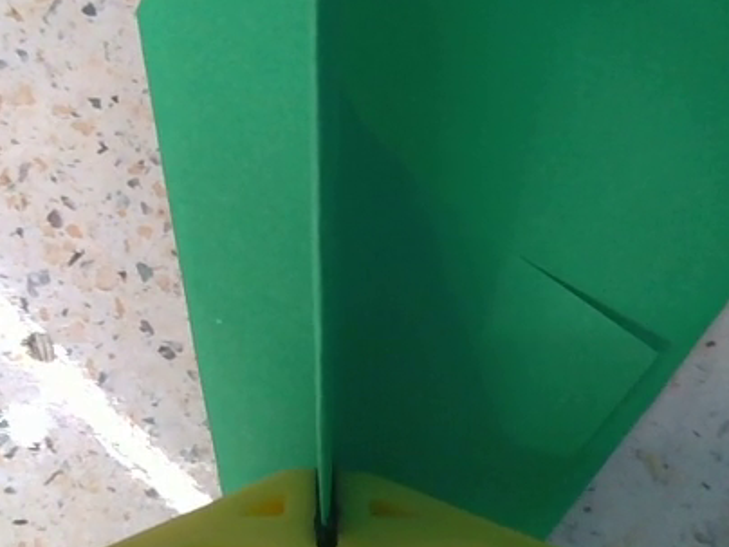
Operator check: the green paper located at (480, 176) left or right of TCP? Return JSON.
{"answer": "right"}
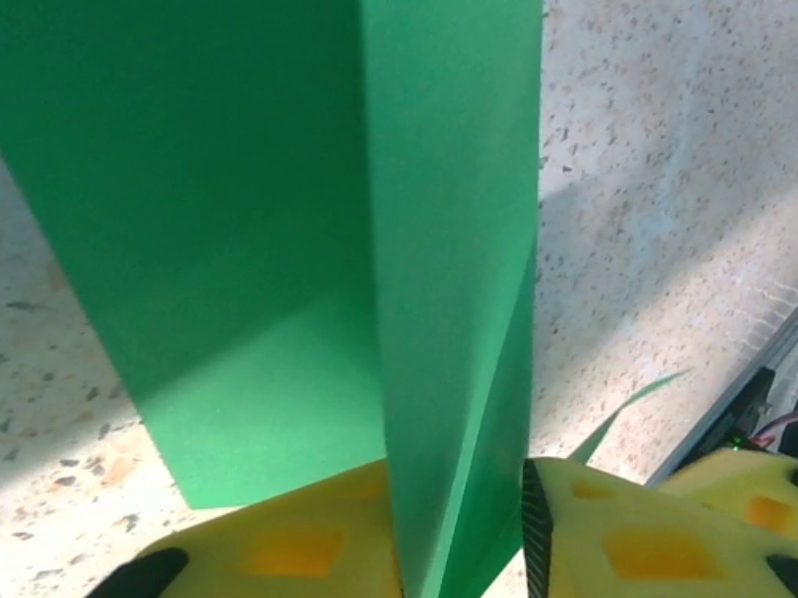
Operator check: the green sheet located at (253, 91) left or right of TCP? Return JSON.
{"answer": "left"}
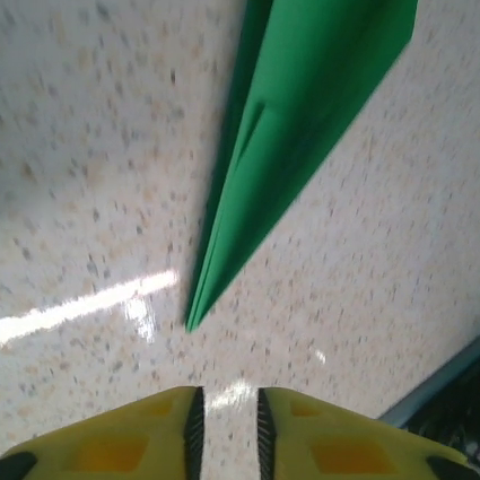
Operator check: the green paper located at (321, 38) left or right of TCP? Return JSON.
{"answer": "right"}
